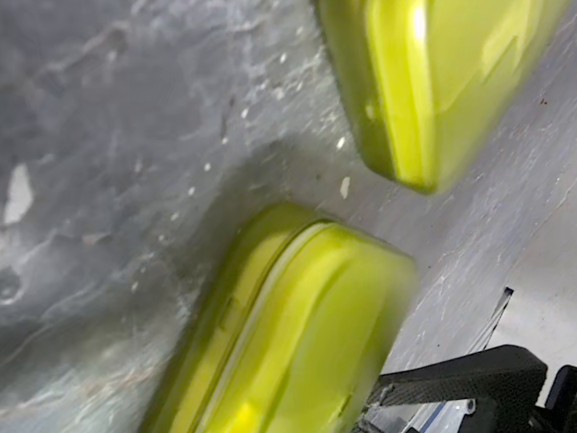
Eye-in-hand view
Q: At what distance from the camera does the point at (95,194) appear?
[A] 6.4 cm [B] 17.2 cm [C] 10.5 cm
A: [A] 6.4 cm
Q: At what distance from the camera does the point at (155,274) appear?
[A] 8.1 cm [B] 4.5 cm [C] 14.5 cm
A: [A] 8.1 cm
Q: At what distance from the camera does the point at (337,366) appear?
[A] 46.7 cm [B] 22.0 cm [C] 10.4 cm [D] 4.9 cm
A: [C] 10.4 cm
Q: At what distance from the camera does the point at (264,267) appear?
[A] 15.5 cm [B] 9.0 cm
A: [B] 9.0 cm
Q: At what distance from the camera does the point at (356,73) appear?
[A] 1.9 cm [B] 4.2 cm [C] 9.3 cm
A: [C] 9.3 cm
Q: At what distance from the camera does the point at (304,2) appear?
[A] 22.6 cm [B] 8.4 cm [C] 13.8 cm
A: [B] 8.4 cm
